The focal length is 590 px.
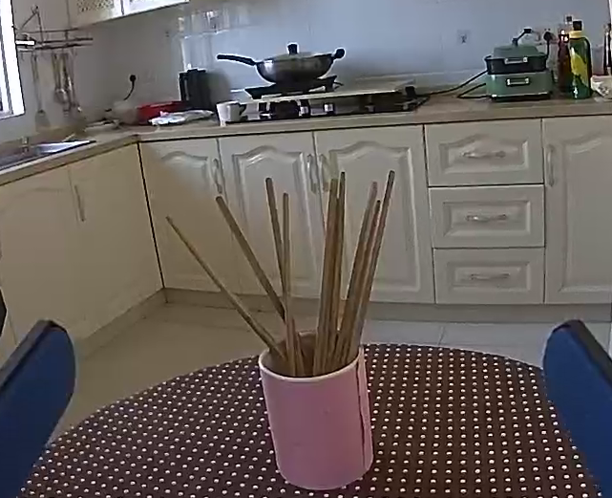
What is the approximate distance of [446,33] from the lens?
2.265 m

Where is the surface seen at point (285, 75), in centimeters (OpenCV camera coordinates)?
(-8.0, -68.3, 226.3)

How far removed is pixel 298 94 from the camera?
7.413ft

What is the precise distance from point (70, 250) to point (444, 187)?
1347 millimetres

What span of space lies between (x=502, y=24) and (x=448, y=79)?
0.328 metres

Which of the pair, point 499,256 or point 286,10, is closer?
point 499,256

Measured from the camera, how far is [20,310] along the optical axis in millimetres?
1820

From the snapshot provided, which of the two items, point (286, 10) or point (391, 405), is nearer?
point (391, 405)

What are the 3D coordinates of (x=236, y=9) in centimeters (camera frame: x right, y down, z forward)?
(-32.6, -109.9, 255.9)

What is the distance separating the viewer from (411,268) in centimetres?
212.3

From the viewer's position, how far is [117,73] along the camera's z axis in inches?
114.84

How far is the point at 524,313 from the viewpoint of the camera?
2018mm

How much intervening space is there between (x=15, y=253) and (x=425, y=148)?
4.644ft

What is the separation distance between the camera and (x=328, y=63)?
225.5cm

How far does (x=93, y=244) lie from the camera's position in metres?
2.154

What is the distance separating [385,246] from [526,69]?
0.801 meters

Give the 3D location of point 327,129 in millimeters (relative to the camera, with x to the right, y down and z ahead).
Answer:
(77, -418, 2047)

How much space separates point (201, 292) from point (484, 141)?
133.9 centimetres

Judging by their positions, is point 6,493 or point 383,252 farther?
point 383,252

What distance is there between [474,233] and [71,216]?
143.7cm

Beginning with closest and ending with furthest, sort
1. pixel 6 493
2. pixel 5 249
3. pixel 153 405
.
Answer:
pixel 6 493, pixel 153 405, pixel 5 249

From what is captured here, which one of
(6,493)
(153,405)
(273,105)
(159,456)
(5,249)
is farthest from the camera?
(273,105)

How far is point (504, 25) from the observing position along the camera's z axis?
2.165 metres
